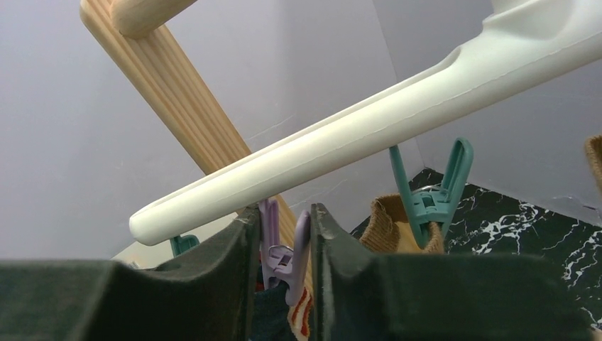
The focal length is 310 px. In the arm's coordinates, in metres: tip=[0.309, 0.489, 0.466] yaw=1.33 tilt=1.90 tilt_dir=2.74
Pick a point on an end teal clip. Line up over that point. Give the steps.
End teal clip: pixel (429, 202)
Going straight down, the gripper lands at: (285, 210)
Gap right in the image ≈ 0.064 m
Gap up in the image ≈ 0.002 m
Image right, in the arm's axes = (cos(yaw), sin(yaw)) = (cos(1.33), sin(1.33)) = (0.238, 0.971)
Image up, in the arm's axes = (-sin(yaw), cos(yaw)) = (-0.971, 0.238)
Move = gap right * image right + gap up * image up = 0.064 * (0.238, 0.971) + 0.002 * (-0.971, 0.238) = (0.013, 0.063) m
Goal = tip + move = (0.309, 0.489) + (0.013, 0.063) = (0.322, 0.552) m
Length of the move = sqrt(0.013^2 + 0.063^2) = 0.064 m
Already lined up (within 0.02 m)? 0.064 >= 0.02, so no
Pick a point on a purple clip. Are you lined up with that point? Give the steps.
Purple clip: pixel (282, 261)
Going straight down, the gripper lands at: (285, 210)
Gap right in the image ≈ -0.012 m
Gap up in the image ≈ -0.010 m
Image right, in the arm's axes = (cos(yaw), sin(yaw)) = (cos(1.33), sin(1.33)) = (0.238, 0.971)
Image up, in the arm's axes = (-sin(yaw), cos(yaw)) = (-0.971, 0.238)
Move = gap right * image right + gap up * image up = -0.012 * (0.238, 0.971) + (-0.010) * (-0.971, 0.238) = (0.007, -0.014) m
Goal = tip + move = (0.309, 0.489) + (0.007, -0.014) = (0.316, 0.475) m
Length of the move = sqrt(0.007^2 + (-0.014)^2) = 0.016 m
Lined up (within 0.02 m)? 0.016 < 0.02, so yes
